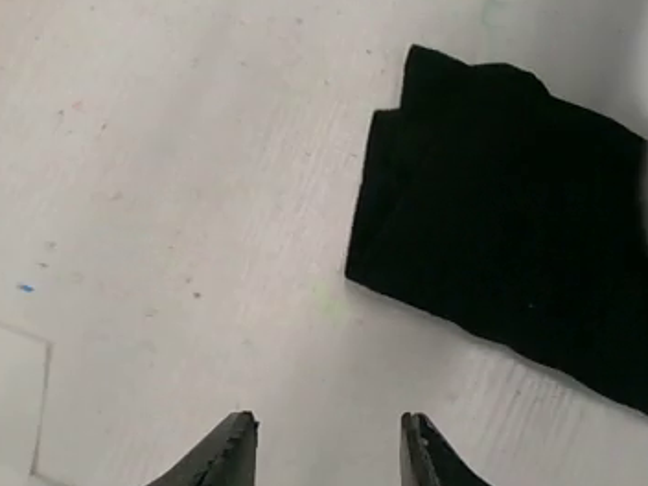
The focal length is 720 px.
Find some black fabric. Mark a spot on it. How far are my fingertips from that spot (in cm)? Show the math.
Where the fingertips would meet: pixel (331, 424), depth ≈ 14.8 cm
Black fabric: pixel (499, 207), depth ≈ 27.8 cm
Forward = object depth − fingertip depth = 27.8 − 14.8 = 13.0 cm
Right of the fingertips ≈ 5.8 cm
Down from the fingertips ≈ -6.3 cm
Straight-line distance = √(forward² + right² + down²) = √(13.0² + 5.8² + (-6.3)²) = 15.6 cm
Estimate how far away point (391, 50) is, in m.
0.291
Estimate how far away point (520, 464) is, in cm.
27.0
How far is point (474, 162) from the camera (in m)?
0.279
